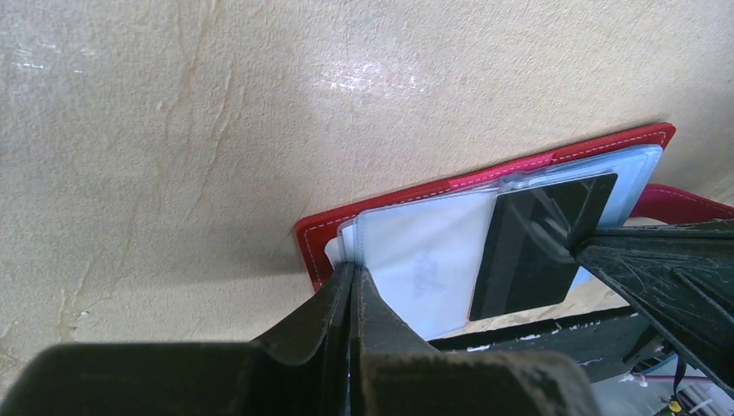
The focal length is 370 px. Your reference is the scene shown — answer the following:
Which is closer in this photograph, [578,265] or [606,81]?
[606,81]

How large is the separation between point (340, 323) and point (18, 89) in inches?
3.42

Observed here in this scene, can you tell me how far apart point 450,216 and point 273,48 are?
0.087m

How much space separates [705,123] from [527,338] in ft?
0.545

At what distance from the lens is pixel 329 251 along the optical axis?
138 millimetres

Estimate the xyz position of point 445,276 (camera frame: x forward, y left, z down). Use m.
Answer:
(0.167, -0.032, 0.029)

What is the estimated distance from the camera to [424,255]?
6.08 inches

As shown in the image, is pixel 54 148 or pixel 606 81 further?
pixel 606 81

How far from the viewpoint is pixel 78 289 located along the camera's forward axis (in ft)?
0.387

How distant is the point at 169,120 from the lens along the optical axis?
93mm

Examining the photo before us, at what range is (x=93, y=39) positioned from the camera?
0.078 m

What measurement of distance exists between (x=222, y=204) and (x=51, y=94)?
4.7 centimetres

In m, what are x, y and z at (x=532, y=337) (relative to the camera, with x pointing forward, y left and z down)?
(0.265, -0.114, 0.090)

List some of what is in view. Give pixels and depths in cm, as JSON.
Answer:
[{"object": "card", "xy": [532, 243], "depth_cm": 16.7}, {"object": "sleeves", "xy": [404, 253], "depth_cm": 15.0}]

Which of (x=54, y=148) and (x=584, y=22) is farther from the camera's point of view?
(x=584, y=22)

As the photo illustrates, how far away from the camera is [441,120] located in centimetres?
12.0

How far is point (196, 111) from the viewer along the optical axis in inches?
3.71

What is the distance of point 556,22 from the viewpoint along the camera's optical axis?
110 millimetres
